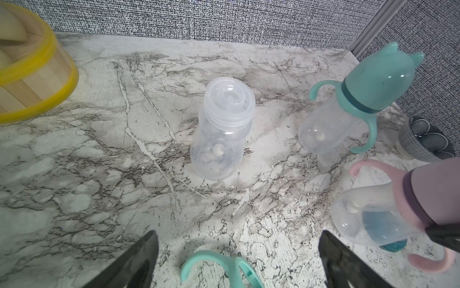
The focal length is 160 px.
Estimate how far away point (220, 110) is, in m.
0.145
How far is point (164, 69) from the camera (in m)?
0.321
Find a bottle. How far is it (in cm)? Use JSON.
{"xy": [226, 113], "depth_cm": 14.5}
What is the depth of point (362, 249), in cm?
25.9
